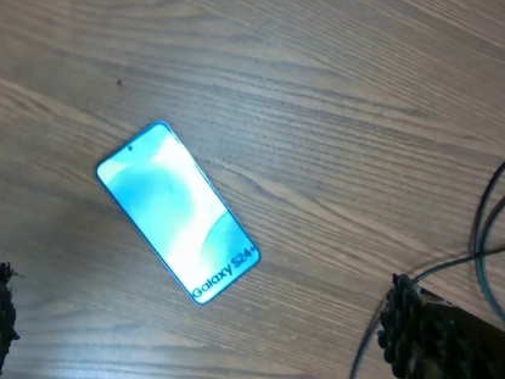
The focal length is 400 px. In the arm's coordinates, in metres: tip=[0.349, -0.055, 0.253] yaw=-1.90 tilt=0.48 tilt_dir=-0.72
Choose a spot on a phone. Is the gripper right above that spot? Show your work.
Phone: at (156, 182)
Where the gripper would land: (146, 194)
Offset right in the picture ≈ 0.009 m
Offset up in the picture ≈ 0.011 m
Picture right, in the arm's axes = (cos(yaw), sin(yaw)) = (cos(-1.90), sin(-1.90)) = (-0.323, -0.946)
Picture up, in the arm's axes = (-sin(yaw), cos(yaw)) = (0.946, -0.323)
Move = offset right · picture right + offset up · picture up = 0.009 · (-0.323, -0.946) + 0.011 · (0.946, -0.323) = (0.007, -0.012) m
Target = tip + move = (0.349, -0.055) + (0.007, -0.012) = (0.356, -0.067) m
Distance to move = √(0.007² + (-0.012)²) = 0.014 m
Lined up (within 0.02 m)? 0.014 < 0.02, so yes
